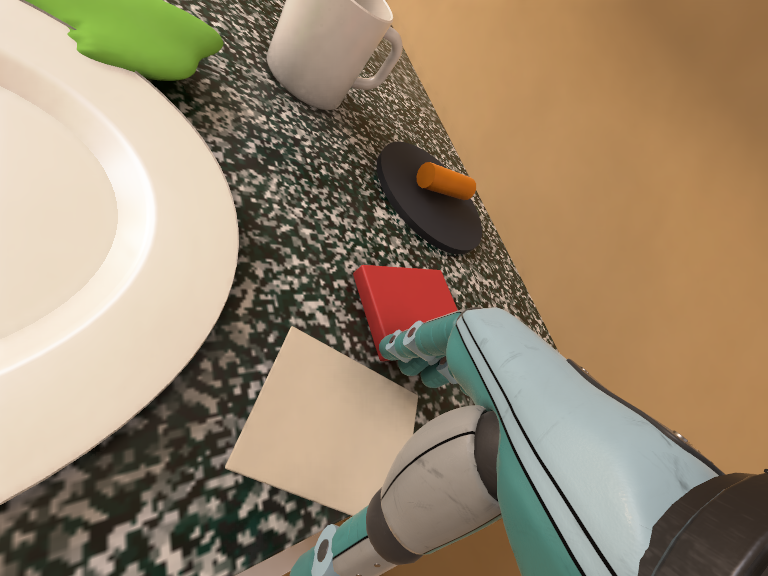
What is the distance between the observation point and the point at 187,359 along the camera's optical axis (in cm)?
14.9

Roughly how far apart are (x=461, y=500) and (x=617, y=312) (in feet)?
1.483

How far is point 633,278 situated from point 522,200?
7.54 inches

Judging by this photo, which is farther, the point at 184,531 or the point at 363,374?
the point at 363,374

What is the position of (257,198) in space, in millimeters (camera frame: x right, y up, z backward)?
(-88, 62, -240)

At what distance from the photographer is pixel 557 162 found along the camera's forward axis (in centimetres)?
50.0

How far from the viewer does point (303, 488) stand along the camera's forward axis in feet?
0.546

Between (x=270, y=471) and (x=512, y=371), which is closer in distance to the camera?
(x=512, y=371)

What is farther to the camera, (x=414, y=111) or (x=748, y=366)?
(x=414, y=111)

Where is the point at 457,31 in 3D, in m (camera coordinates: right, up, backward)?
(0.136, 0.475, -0.639)

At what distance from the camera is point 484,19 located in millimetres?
595

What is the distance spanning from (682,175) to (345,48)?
15.58 inches

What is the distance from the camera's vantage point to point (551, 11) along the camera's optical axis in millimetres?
509

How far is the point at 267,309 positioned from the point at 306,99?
227mm

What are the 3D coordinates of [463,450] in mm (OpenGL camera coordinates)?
(20, -42, -89)

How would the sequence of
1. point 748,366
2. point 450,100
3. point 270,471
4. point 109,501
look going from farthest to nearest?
point 450,100, point 748,366, point 270,471, point 109,501

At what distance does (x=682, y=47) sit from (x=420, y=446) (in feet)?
1.808

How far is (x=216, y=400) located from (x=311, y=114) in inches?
10.83

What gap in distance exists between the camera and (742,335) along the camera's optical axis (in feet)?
1.174

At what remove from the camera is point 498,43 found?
0.575 meters

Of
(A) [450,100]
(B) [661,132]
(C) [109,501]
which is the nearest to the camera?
(C) [109,501]

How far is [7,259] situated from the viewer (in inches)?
5.49

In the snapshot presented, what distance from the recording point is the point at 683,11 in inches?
15.60
